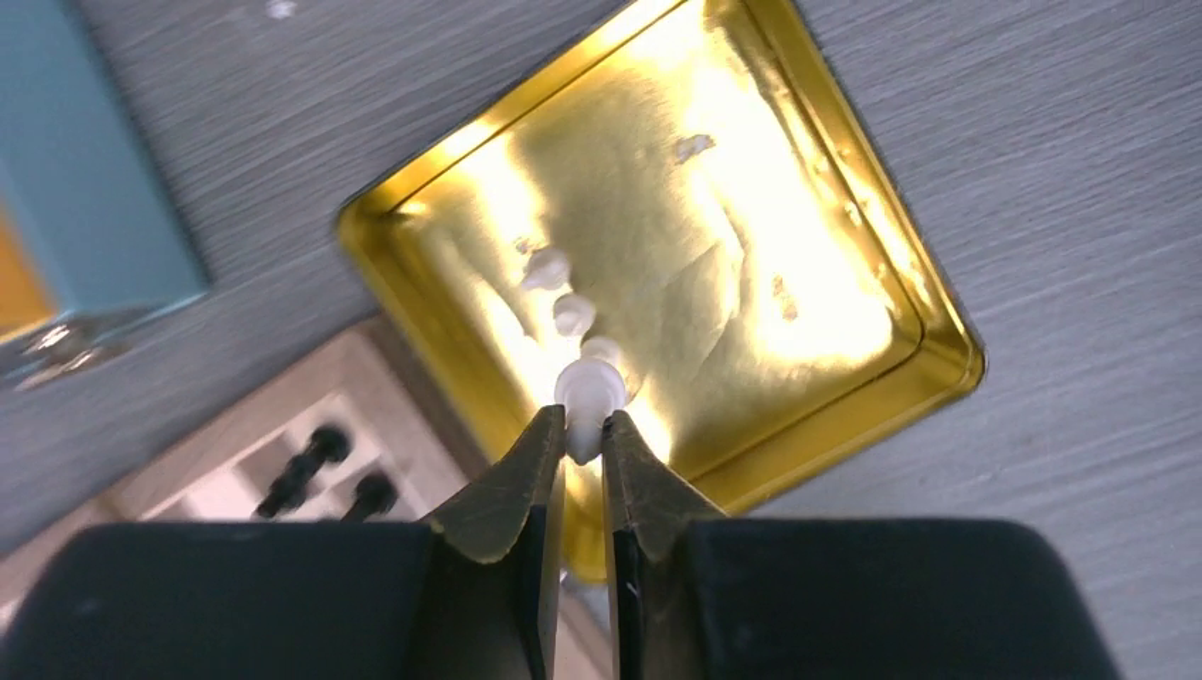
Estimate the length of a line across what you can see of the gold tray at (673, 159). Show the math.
Real span ≈ 17.8 cm
Edge pixels: (445, 393), (874, 157)
Span in the image = √((874 − 445)² + (393 − 157)²) = 490 px
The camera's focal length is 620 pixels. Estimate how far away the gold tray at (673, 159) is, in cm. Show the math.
Distance from the camera = focal length × real span ÷ span in the image = 620 × 17.8 ÷ 490 = 22.5 cm
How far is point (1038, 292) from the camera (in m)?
0.250
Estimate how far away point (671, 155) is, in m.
0.246
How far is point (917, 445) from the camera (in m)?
0.267
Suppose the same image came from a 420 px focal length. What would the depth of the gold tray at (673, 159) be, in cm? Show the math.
Distance from the camera = focal length × real span ÷ span in the image = 420 × 17.8 ÷ 490 = 15.3 cm
